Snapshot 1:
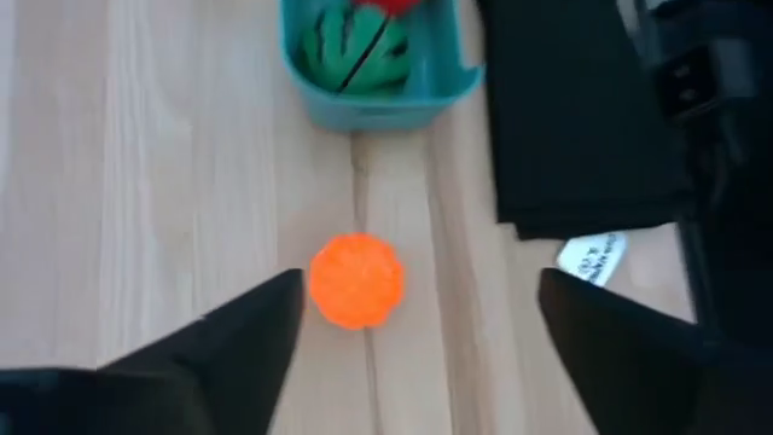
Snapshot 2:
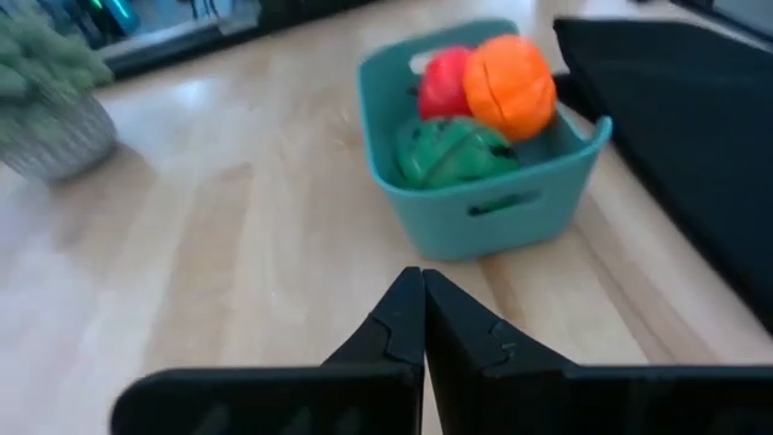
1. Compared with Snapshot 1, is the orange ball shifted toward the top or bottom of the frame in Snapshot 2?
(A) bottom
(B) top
(B) top
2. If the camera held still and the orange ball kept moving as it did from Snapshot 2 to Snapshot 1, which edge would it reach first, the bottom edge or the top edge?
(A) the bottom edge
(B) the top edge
(A) the bottom edge
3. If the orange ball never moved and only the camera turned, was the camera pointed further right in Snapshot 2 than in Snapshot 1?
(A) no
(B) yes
(A) no
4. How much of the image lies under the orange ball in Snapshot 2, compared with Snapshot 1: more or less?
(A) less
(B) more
(B) more
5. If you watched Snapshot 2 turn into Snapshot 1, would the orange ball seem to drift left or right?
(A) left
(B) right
(A) left
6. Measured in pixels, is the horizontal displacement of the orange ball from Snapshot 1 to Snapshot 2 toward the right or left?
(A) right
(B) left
(A) right
